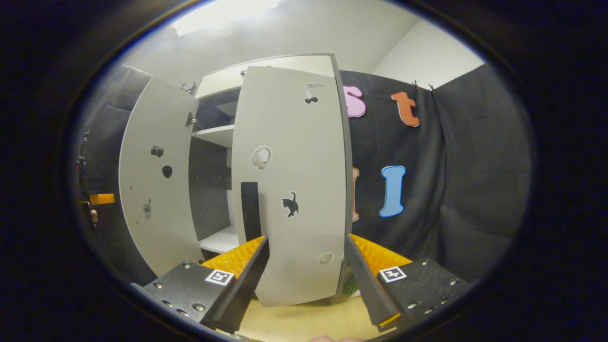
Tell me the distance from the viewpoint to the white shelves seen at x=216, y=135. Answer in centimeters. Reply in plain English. The white shelves seen at x=216, y=135 appears at a camera distance of 47.1 centimetres.
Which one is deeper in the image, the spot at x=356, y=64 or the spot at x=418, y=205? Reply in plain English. Depth comparison of the spot at x=418, y=205 and the spot at x=356, y=64: the farther is the spot at x=356, y=64.
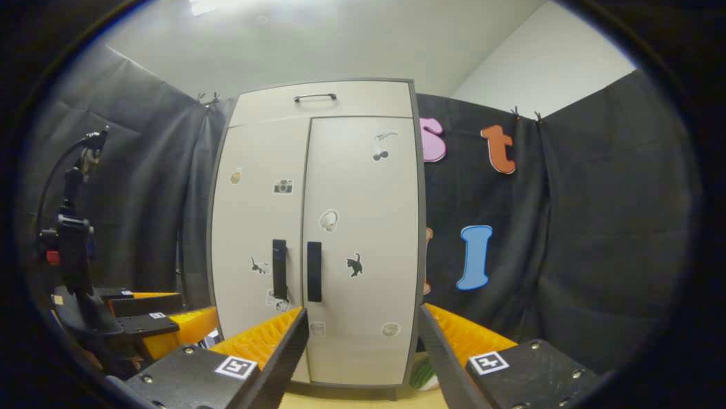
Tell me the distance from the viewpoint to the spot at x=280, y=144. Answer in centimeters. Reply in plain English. The spot at x=280, y=144 appears at a camera distance of 51.6 centimetres.
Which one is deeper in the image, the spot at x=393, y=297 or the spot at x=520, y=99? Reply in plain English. Depth comparison of the spot at x=520, y=99 and the spot at x=393, y=297: the farther is the spot at x=520, y=99.
